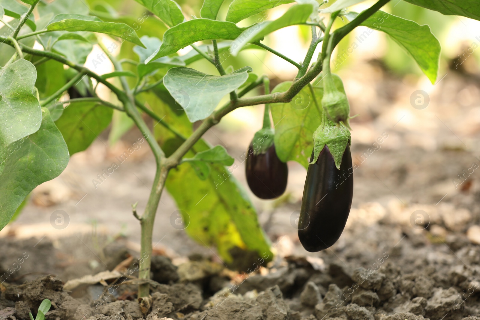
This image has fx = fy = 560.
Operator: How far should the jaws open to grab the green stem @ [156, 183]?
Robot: 1.2 cm
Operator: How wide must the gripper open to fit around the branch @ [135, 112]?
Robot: 1.1 cm
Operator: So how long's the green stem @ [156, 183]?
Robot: 26.9 cm
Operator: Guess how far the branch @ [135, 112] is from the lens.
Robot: 62.4 cm
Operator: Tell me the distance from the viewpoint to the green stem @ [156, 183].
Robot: 58.4 cm
